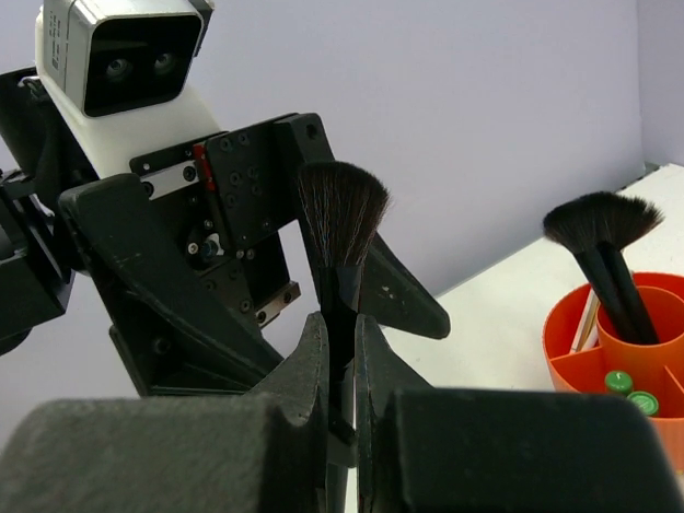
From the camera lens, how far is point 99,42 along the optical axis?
13.4 cm

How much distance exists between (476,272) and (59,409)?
671 millimetres

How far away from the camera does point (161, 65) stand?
158 millimetres

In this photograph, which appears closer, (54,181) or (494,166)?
(54,181)

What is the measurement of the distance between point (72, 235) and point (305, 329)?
7.8 centimetres

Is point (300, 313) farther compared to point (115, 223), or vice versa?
point (300, 313)

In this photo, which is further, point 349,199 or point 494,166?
point 494,166

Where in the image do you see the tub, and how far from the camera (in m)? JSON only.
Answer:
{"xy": [571, 360], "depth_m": 0.346}

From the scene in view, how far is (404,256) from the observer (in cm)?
62.0

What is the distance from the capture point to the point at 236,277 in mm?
189

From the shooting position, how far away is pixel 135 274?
0.13 meters

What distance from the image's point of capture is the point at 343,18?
46.5 centimetres

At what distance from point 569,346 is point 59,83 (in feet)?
1.36

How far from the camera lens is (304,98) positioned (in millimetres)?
491

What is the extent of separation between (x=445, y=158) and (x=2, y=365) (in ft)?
2.04

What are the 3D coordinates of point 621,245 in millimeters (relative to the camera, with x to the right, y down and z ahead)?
(212, -8, 322)

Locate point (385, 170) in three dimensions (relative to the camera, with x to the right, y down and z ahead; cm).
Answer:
(5.6, -11.1, 55.5)

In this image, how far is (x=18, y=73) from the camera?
0.586 ft

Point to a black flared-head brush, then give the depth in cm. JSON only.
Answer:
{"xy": [342, 218], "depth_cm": 12.9}
